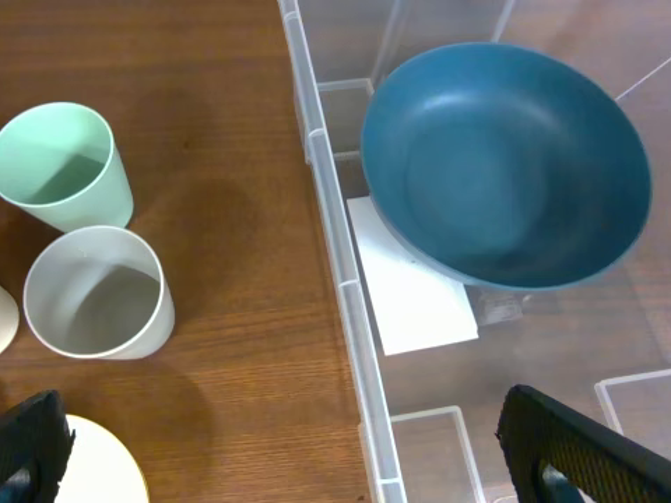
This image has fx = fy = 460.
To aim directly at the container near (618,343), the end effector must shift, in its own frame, down.
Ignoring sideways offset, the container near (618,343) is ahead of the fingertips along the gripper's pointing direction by 197 mm.
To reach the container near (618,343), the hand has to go right.
